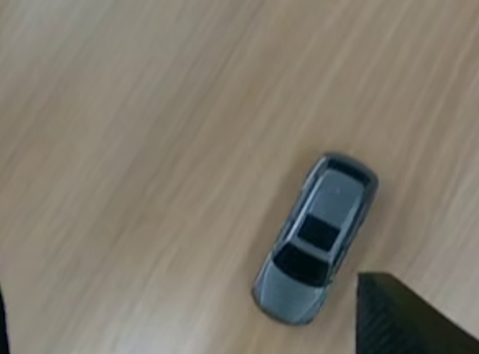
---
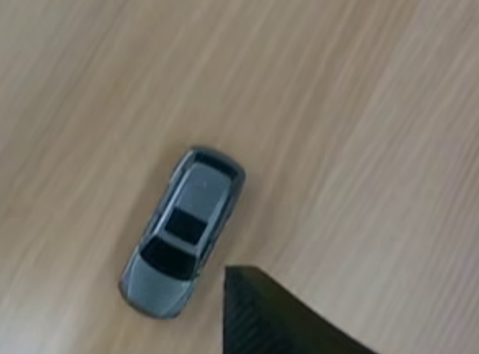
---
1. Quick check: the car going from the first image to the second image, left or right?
Left
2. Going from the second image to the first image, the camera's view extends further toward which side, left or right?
Left
